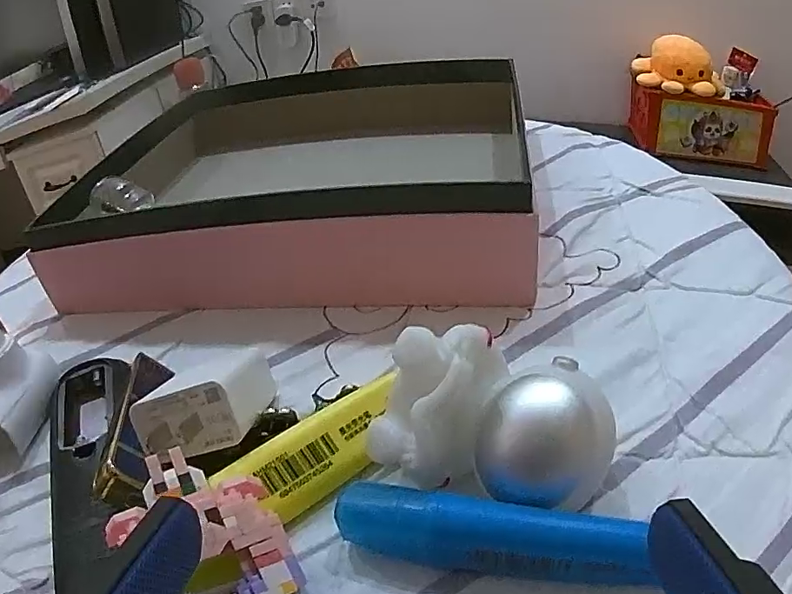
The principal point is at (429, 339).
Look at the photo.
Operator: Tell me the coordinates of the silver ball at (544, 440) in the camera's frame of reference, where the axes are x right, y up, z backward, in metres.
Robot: (0.034, -0.024, -0.142)
